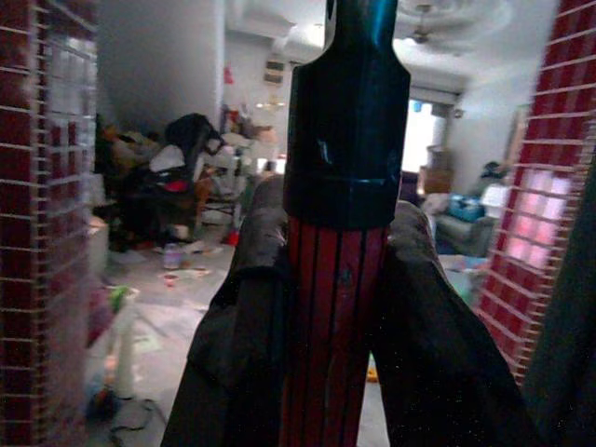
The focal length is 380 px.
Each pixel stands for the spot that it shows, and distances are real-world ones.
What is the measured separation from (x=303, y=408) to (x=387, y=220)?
0.154ft

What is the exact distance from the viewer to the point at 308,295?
73 mm

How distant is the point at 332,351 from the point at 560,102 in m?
0.926

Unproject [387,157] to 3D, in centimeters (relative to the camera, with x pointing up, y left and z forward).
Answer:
(1.1, -1.5, 6.6)

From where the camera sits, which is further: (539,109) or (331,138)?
(539,109)

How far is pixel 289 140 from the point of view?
0.226 feet

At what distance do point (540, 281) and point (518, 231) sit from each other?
134mm

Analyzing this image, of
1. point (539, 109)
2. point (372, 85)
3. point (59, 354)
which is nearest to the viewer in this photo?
point (372, 85)

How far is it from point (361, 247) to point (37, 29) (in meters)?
0.635

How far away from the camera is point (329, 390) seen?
0.269 feet

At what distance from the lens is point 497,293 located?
87.8 centimetres

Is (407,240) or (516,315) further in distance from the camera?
(516,315)

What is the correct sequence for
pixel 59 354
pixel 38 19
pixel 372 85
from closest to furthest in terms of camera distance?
pixel 372 85 → pixel 38 19 → pixel 59 354

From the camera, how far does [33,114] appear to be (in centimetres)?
50.6

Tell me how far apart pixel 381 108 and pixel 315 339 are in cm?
4.6

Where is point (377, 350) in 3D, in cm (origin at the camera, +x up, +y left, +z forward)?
(-2.6, -1.6, 8.0)

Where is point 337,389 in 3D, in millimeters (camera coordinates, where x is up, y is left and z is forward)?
(-36, -8, 82)

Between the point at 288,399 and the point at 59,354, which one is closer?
the point at 288,399

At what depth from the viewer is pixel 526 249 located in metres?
0.808

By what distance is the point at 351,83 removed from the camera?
0.201 ft

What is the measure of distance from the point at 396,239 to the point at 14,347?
714 mm

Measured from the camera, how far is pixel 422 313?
0.211 feet

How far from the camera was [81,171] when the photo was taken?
0.653 meters
